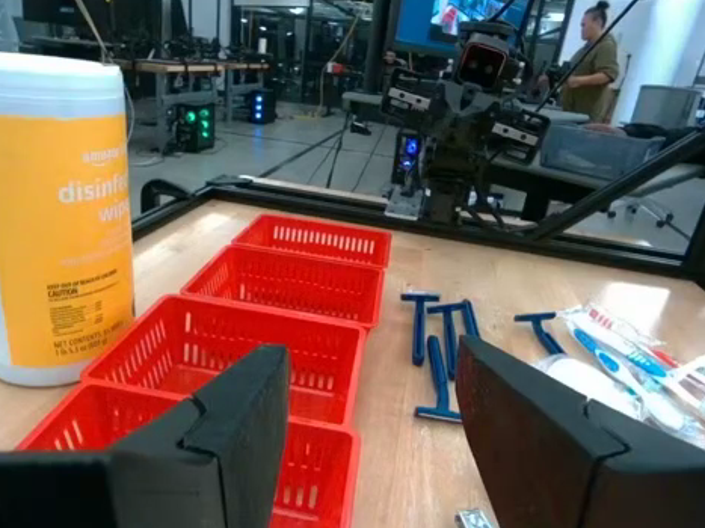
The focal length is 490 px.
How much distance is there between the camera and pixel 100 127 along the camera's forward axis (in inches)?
11.51

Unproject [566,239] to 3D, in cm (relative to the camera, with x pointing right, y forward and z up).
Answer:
(32.2, 75.4, 3.8)

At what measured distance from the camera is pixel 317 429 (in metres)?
0.242

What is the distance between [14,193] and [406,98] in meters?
0.417

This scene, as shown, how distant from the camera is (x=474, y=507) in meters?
0.301

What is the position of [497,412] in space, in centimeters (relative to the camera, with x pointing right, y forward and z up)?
(2.5, 8.6, -2.6)

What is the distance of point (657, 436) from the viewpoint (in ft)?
0.216

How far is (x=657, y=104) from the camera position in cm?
344.9

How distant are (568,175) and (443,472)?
31.86 inches

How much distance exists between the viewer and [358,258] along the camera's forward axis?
535mm

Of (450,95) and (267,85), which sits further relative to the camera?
(267,85)

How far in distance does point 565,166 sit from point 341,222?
53.0 centimetres

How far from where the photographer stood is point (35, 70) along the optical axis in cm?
26.0

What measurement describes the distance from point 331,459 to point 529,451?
19.1 cm

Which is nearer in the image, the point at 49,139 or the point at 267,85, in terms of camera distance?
the point at 49,139

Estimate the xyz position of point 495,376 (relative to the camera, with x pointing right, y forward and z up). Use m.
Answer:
(0.025, 0.086, -0.020)

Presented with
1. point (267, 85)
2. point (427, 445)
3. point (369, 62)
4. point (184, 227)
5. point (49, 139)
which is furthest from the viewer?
point (267, 85)

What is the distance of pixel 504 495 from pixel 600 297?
1.940 feet

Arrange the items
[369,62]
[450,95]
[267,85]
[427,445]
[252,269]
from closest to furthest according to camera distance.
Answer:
[427,445] → [252,269] → [450,95] → [369,62] → [267,85]

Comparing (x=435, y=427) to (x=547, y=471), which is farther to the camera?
(x=435, y=427)

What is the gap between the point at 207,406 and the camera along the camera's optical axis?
70 mm

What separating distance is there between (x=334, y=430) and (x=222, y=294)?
224mm

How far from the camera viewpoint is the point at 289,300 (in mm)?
461
